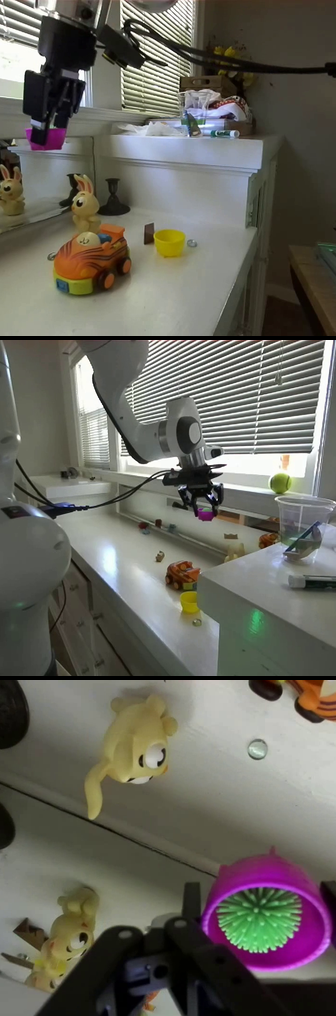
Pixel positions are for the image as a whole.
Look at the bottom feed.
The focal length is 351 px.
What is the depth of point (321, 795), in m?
0.360
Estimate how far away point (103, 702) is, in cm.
33.2
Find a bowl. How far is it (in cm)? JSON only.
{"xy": [265, 871], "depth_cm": 15.3}
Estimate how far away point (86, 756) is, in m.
0.369
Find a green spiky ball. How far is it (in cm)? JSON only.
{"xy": [259, 919], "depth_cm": 16.3}
